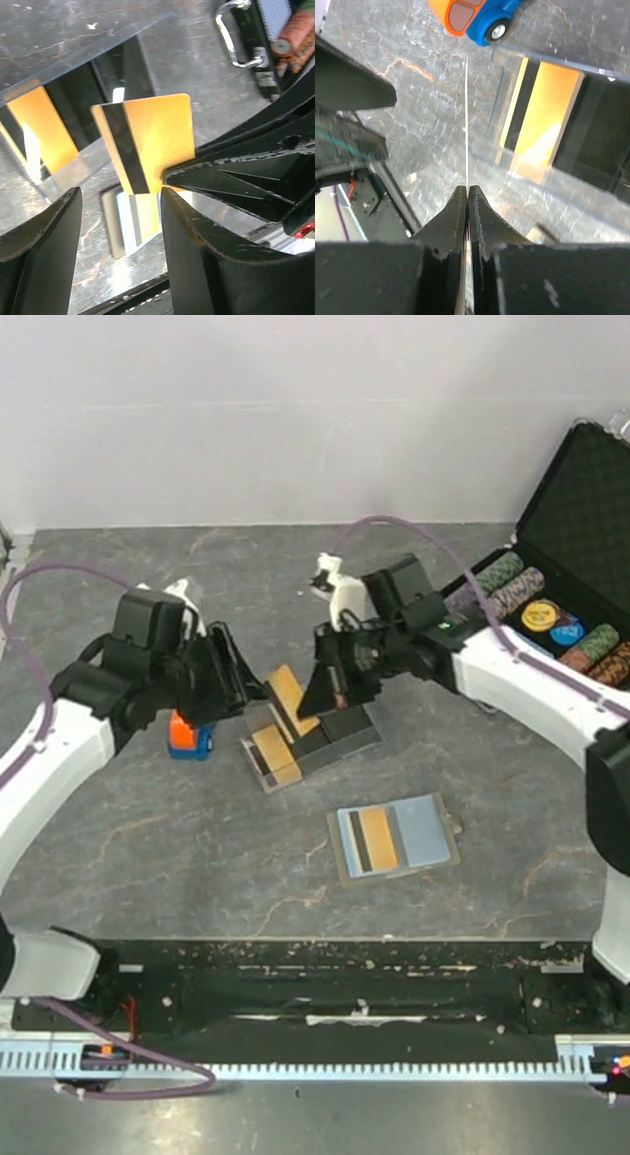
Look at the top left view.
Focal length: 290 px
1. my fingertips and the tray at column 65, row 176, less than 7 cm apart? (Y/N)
N
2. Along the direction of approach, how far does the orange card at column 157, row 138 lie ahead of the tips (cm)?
3.6 cm
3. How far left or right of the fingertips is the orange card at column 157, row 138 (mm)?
Right: 21 mm
